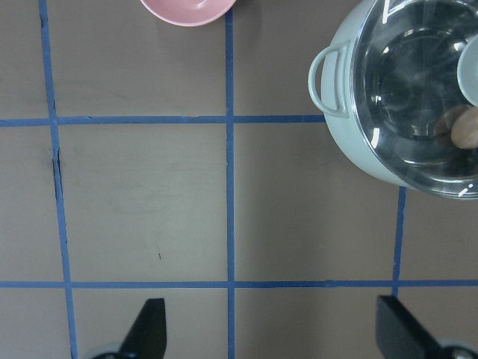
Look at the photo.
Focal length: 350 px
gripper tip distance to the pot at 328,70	28.9cm
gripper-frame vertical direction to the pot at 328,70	up
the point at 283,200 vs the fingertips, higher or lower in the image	higher
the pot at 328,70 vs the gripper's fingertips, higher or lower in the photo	higher
